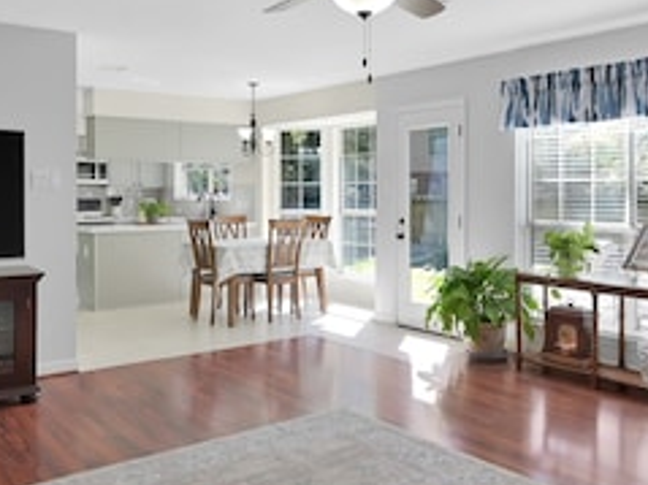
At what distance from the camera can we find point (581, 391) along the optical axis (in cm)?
447

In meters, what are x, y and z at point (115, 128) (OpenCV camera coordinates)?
(-2.31, -1.30, 7.83)

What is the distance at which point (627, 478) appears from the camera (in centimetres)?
310

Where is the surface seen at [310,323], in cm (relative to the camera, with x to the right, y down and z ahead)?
(-11, 74, 662)

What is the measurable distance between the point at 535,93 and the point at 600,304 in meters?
1.59

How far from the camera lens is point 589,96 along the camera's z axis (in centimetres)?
465

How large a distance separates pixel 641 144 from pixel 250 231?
472cm

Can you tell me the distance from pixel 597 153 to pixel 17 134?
395cm

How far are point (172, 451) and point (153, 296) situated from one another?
453cm

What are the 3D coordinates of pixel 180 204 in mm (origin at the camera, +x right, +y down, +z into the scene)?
(-1734, -494, 8592)

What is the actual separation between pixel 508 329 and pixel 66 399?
3.25 meters

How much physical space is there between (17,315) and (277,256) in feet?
9.09

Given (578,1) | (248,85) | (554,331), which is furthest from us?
(248,85)

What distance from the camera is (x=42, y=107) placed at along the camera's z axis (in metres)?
4.77

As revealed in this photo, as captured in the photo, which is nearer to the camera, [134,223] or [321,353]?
[321,353]

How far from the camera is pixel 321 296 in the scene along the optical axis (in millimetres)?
7203

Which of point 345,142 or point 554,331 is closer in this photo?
point 554,331

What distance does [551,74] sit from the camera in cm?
493

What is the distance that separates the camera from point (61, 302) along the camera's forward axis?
4979 mm

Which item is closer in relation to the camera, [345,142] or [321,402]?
[321,402]

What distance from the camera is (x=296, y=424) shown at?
3.84m

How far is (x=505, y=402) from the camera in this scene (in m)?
4.23

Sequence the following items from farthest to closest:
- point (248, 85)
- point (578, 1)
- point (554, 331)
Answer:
point (248, 85) → point (554, 331) → point (578, 1)
